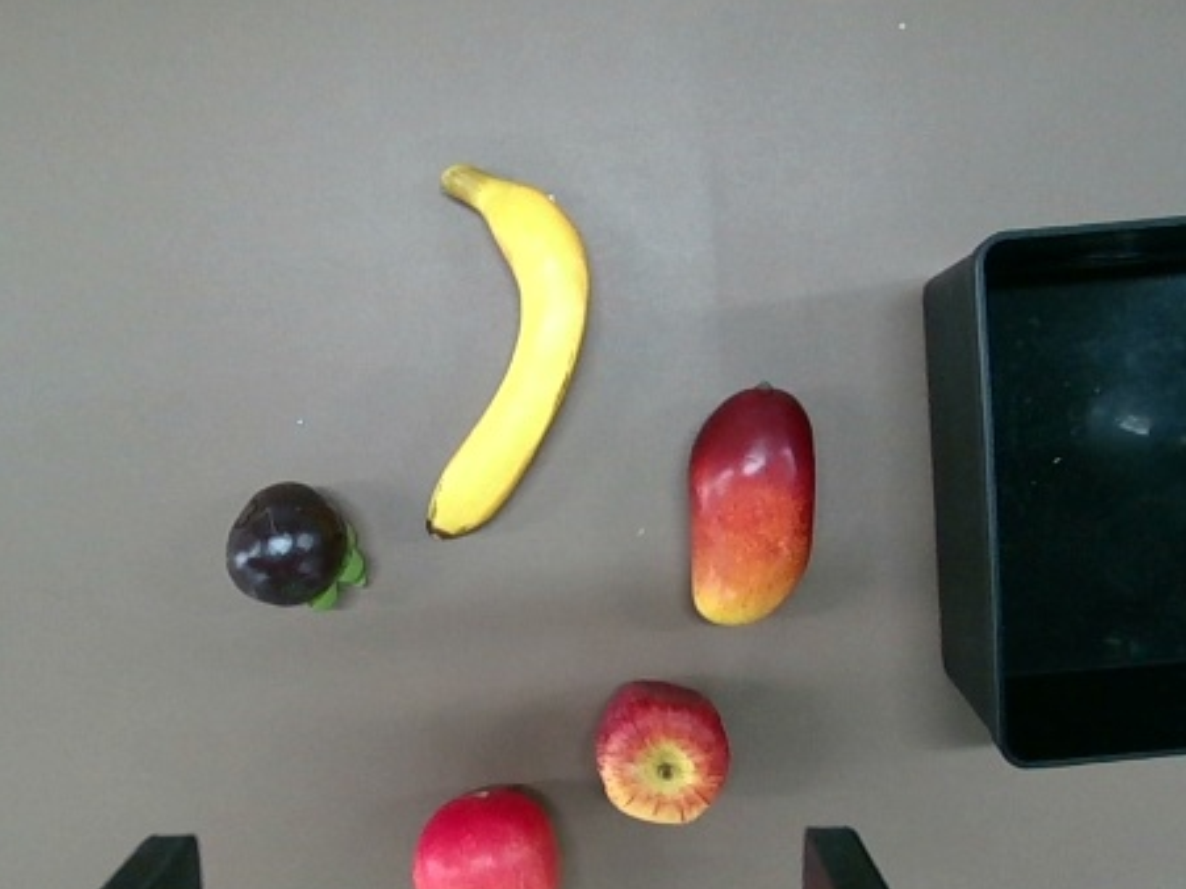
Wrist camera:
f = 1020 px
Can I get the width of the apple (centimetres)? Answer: 6.7 centimetres, roughly.
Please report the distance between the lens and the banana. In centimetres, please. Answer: 50.7 centimetres.
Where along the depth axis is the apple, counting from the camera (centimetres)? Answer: Its depth is about 49.9 centimetres.
